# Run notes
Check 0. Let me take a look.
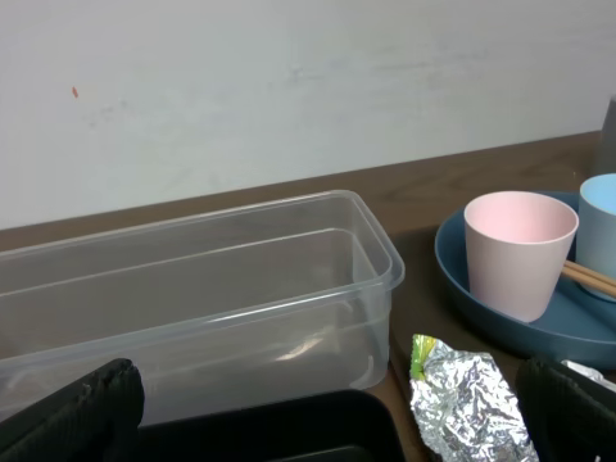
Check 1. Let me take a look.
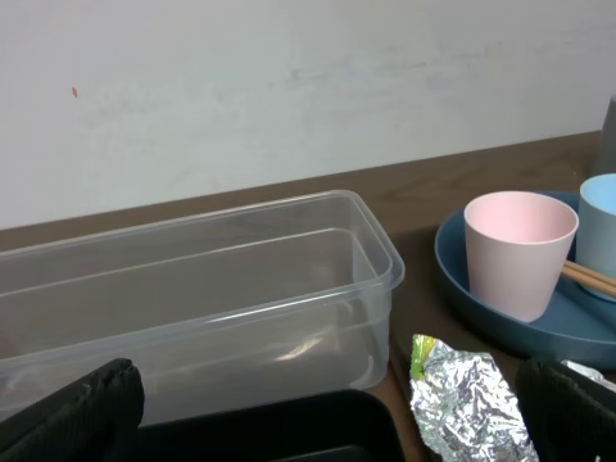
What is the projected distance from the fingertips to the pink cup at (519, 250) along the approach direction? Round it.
17 centimetres
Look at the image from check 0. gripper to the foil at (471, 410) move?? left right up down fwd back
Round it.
Right by 8 centimetres, down by 12 centimetres, forward by 10 centimetres
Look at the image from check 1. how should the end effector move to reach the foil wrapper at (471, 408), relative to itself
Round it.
Right by 8 centimetres, down by 12 centimetres, forward by 10 centimetres
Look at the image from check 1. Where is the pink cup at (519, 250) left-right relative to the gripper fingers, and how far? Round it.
Right by 13 centimetres
